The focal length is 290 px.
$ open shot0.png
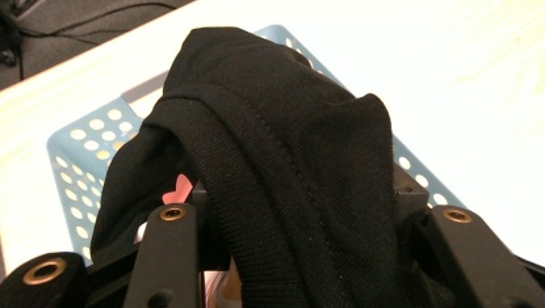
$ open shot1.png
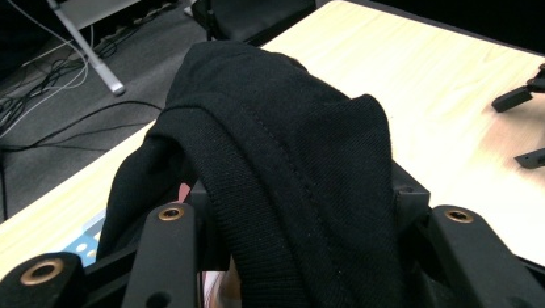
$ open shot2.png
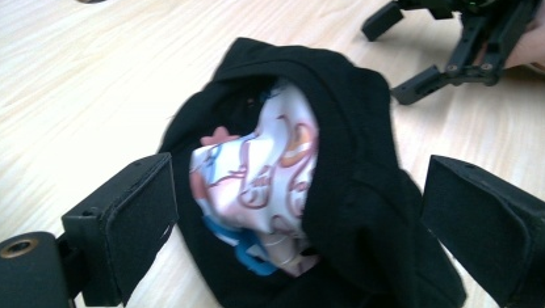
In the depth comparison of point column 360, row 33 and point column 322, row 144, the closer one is point column 322, row 144.
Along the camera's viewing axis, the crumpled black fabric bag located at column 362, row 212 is 111 millimetres out.
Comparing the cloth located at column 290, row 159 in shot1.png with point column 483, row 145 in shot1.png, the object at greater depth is point column 483, row 145 in shot1.png.
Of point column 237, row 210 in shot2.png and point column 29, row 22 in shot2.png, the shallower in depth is point column 237, row 210 in shot2.png.
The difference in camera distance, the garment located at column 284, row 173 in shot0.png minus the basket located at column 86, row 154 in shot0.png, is -159 millimetres.
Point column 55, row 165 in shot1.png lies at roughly 1400 millimetres from the camera.
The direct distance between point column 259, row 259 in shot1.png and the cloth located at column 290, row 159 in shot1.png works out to 26 millimetres.
